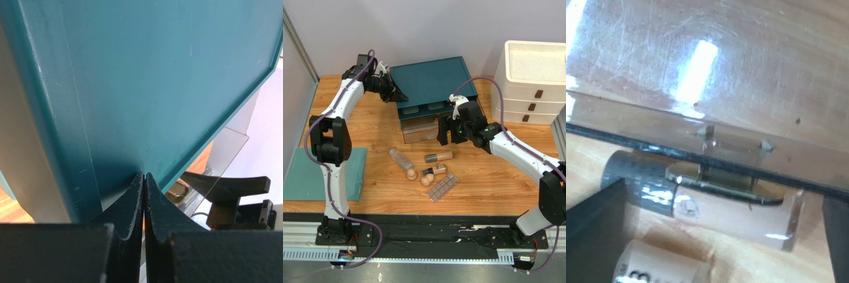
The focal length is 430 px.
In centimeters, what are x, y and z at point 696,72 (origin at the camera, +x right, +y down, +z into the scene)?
(-0.6, -4.2, 26.2)

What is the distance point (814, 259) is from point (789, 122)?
0.083m

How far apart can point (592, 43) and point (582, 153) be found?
72 mm

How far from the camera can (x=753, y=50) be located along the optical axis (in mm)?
251

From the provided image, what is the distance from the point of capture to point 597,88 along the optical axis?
0.920 ft

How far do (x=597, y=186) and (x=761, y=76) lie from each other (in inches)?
5.11

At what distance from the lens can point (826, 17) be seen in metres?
0.239

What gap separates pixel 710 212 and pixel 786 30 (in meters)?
0.113

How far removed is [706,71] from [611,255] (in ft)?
0.496

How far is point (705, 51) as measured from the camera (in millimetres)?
259

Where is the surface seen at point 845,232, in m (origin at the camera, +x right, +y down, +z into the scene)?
(0.040, 0.026, 0.120)

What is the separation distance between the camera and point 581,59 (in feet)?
0.925

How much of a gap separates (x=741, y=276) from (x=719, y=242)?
2.5 centimetres

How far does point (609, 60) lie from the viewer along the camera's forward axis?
0.277 metres

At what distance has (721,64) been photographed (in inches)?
10.12

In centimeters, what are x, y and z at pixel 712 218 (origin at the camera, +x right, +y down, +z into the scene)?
(0.4, 4.2, 23.6)

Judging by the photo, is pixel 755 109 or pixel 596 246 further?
pixel 755 109

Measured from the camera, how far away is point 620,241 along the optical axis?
143mm

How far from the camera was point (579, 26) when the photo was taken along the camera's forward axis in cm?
28.0
